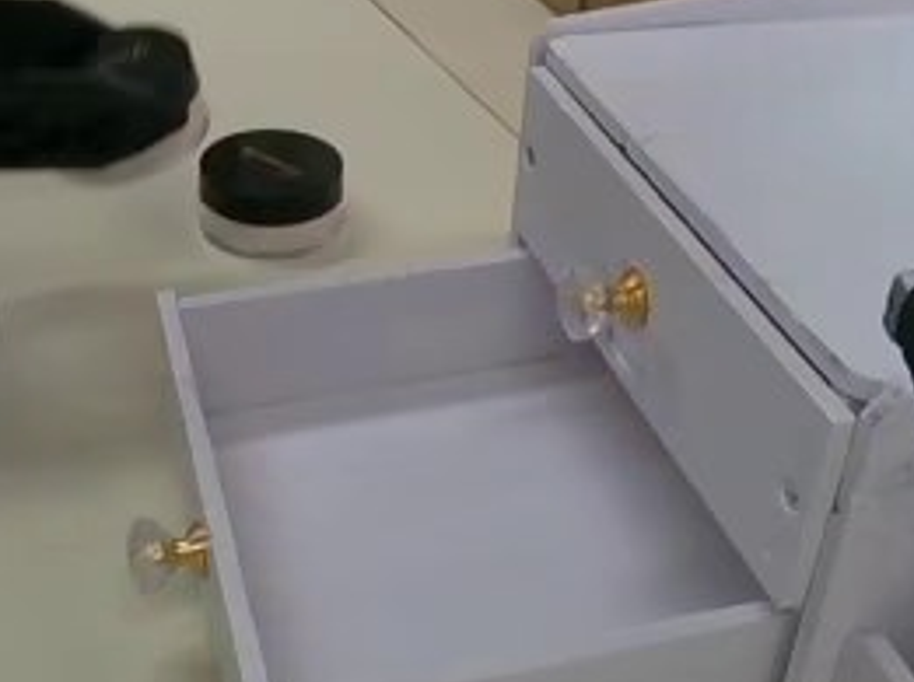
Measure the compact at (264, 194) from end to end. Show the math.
True size ~ 4.8 cm
Edges: (201, 194), (341, 194)
Apparent size = 341 - 201 = 140 px
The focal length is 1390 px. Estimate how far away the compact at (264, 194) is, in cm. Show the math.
Distance from the camera = focal length * true size / apparent size = 1390 * 4.8 / 140 = 47.7 cm
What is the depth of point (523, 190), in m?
0.37
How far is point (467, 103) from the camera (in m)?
0.59
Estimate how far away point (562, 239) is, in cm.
34.8
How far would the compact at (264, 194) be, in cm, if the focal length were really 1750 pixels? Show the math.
Distance from the camera = focal length * true size / apparent size = 1750 * 4.8 / 140 = 60.0 cm
